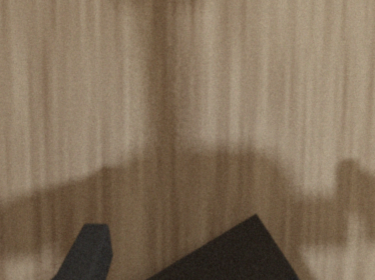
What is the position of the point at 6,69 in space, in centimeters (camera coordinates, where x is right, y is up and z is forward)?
(-6.0, 2.3, 15.1)

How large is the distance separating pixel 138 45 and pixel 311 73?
0.198ft

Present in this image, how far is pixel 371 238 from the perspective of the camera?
15.8 cm

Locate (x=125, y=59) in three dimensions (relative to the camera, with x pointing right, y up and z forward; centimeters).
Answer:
(-2.1, 2.7, 15.1)

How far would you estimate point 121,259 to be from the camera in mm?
157

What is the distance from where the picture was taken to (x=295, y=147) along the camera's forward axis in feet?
0.507

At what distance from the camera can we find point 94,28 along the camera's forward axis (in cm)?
15.0

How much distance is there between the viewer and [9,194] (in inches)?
6.08

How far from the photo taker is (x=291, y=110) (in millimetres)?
153

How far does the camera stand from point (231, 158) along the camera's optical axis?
154mm

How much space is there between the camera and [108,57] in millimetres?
151

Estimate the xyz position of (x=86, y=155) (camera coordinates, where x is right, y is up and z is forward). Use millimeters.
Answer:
(-34, -5, 154)

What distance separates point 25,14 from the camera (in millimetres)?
149
